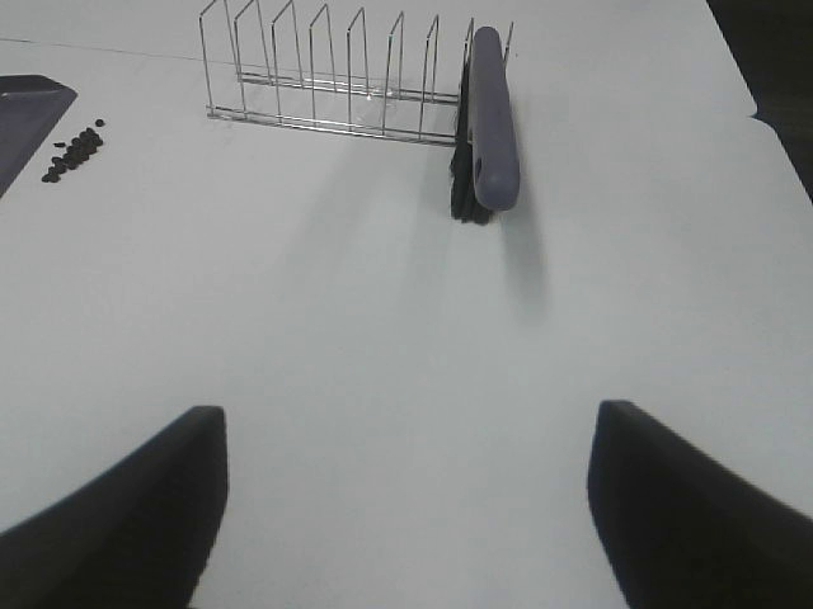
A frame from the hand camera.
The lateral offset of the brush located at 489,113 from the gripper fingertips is 0.066 meters to the right.
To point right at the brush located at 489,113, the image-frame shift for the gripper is up.
